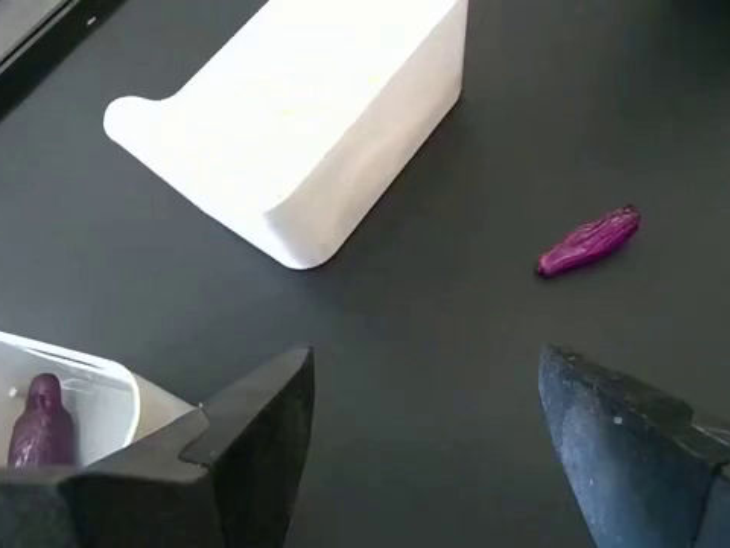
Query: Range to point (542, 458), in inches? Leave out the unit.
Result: 9.3
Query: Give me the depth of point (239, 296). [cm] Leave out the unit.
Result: 31.1
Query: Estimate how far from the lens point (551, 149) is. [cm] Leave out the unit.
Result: 30.6
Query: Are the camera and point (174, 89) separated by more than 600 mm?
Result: no
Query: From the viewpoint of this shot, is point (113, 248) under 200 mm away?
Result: no
